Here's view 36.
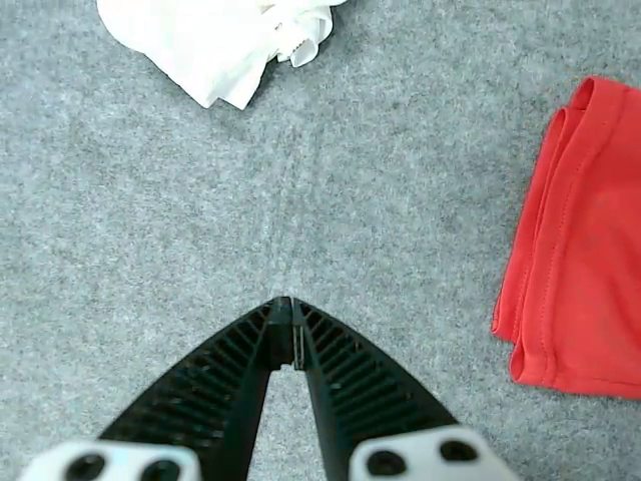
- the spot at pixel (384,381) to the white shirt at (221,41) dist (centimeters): 19
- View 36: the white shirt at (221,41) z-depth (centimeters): 23
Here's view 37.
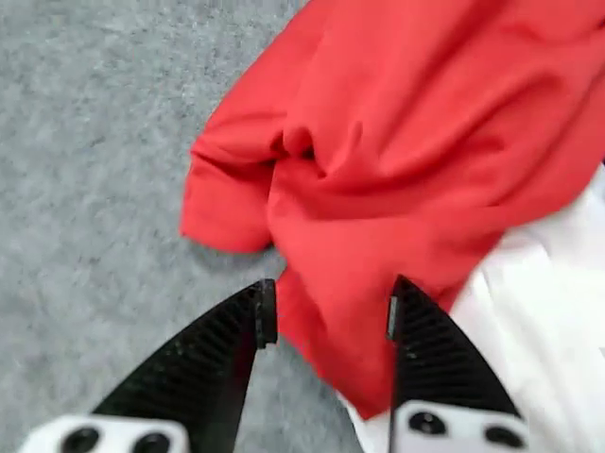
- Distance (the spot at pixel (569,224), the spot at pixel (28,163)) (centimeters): 22
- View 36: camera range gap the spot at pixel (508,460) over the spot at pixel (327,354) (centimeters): 14
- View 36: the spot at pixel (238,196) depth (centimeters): 26
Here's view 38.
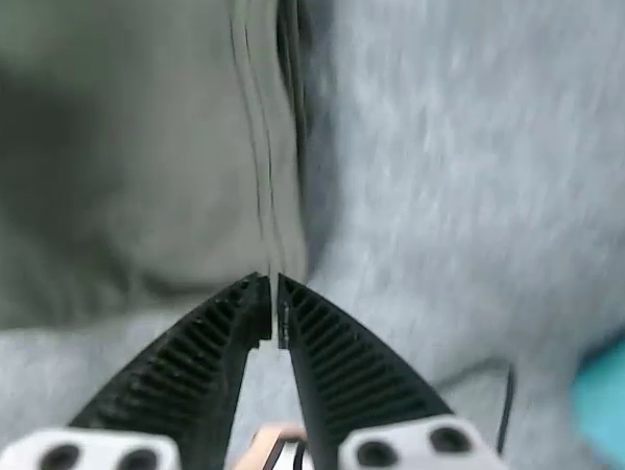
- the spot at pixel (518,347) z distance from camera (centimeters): 26
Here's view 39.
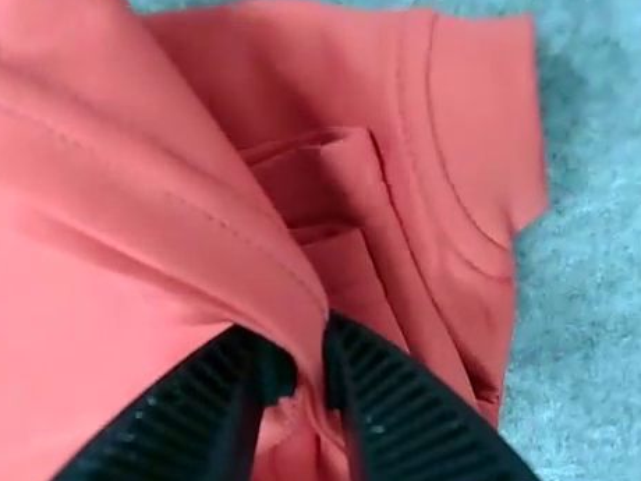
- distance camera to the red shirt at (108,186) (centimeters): 13
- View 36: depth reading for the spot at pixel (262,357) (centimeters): 11
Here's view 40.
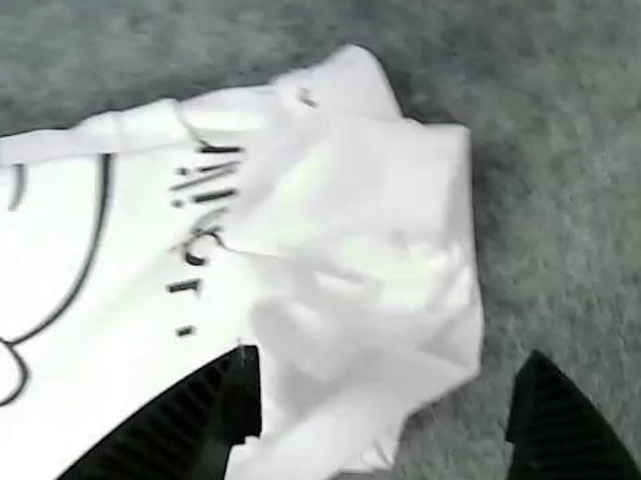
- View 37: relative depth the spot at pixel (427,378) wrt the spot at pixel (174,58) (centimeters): -12
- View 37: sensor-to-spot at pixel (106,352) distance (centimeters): 18
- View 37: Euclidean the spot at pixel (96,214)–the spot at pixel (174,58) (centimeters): 8
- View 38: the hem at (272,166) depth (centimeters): 21
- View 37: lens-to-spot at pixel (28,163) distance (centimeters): 20
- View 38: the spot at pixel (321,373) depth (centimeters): 10
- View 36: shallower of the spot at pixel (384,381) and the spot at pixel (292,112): spot at pixel (384,381)
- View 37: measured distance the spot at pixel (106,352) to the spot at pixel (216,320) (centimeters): 10
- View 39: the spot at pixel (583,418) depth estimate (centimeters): 19
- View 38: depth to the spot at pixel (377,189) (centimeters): 22
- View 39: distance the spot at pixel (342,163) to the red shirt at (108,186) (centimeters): 6
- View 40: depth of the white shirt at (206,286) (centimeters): 19
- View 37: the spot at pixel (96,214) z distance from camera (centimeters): 19
